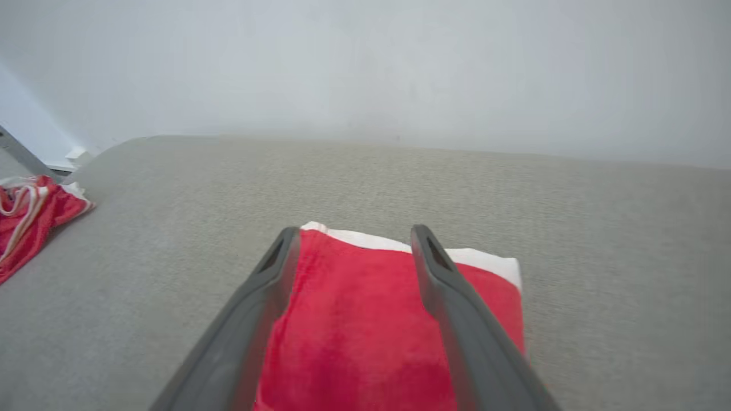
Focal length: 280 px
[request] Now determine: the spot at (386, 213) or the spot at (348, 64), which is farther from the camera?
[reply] the spot at (348, 64)
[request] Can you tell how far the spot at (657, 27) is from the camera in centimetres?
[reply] 30.7 cm
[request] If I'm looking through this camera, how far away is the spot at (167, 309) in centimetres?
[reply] 23.0 cm
